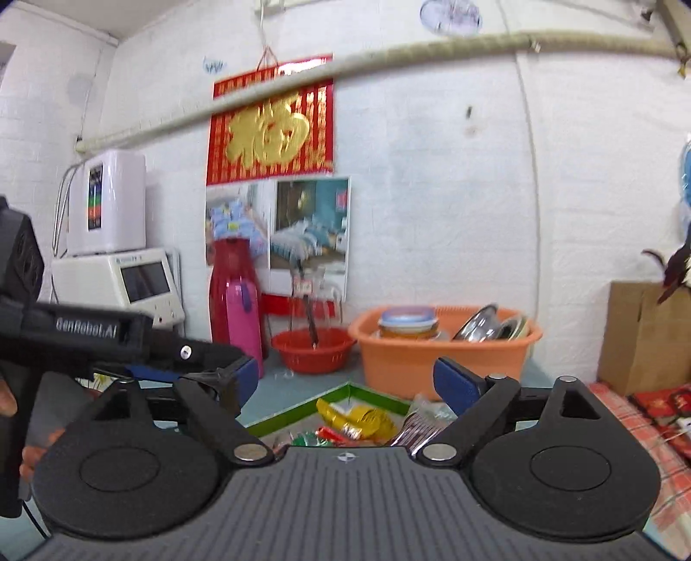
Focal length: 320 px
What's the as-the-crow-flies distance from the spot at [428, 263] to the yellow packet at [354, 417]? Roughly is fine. 44 centimetres.
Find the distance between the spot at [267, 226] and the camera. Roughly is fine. 74 centimetres.
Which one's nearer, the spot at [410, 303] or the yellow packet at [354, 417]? The yellow packet at [354, 417].
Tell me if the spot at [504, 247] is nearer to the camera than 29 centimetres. No.
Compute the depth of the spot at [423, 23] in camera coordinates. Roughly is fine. 61 centimetres.
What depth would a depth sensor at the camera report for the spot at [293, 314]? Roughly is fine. 71 centimetres.
